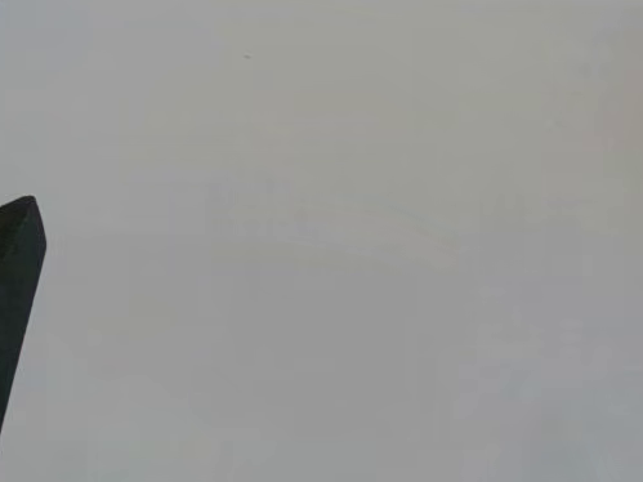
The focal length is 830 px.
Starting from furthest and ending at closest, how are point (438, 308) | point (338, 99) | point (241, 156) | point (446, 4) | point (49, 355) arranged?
point (446, 4)
point (338, 99)
point (241, 156)
point (438, 308)
point (49, 355)

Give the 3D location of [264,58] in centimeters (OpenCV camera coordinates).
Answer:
(-3.6, -11.3, 51.8)

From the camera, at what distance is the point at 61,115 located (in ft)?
1.52

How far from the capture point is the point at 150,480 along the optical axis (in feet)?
0.99

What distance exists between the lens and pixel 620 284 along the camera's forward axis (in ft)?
1.29

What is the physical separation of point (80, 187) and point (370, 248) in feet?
0.49

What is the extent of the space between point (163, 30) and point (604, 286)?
0.32 meters

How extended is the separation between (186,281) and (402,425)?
0.390 ft

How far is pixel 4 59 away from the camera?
1.642 feet

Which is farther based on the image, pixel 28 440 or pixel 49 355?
pixel 49 355

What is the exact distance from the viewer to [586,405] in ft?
1.11

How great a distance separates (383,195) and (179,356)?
0.14m

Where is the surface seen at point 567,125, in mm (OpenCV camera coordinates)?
(142, -67, 485)

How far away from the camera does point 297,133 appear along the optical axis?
463 mm

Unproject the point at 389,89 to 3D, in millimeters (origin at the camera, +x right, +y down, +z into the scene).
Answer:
(40, -91, 502)

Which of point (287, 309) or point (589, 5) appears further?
point (589, 5)

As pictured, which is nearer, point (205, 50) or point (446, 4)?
point (205, 50)

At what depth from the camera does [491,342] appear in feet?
1.19

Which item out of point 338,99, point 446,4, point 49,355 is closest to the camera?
point 49,355

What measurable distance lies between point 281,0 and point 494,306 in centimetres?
29.4

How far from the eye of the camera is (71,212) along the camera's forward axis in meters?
0.41

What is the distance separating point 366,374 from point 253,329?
5.3 cm

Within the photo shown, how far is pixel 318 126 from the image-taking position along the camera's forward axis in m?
0.47
